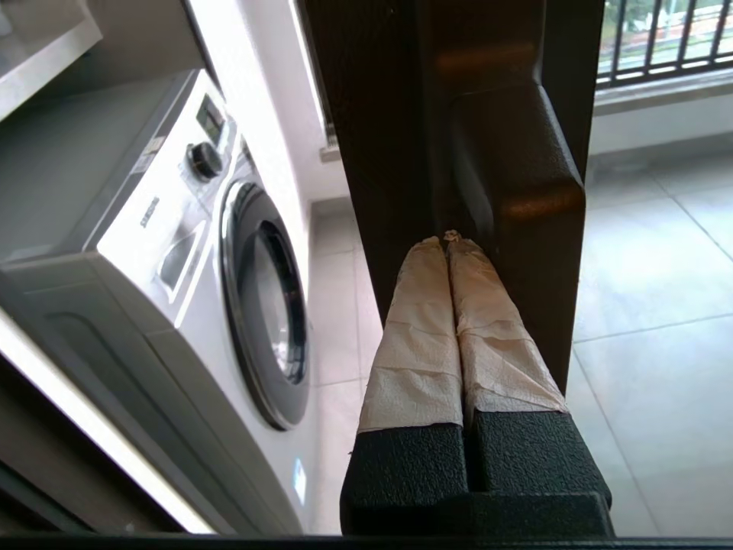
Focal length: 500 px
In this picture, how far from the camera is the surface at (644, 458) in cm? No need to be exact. 111 centimetres.
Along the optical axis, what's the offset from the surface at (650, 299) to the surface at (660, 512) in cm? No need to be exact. -41 centimetres.
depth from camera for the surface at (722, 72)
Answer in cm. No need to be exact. 181 centimetres.
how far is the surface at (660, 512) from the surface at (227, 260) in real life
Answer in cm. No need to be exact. 104 centimetres.
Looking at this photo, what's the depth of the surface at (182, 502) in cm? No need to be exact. 59 centimetres.
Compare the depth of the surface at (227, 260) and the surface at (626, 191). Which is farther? The surface at (626, 191).
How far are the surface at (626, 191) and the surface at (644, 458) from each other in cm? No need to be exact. 107 centimetres.
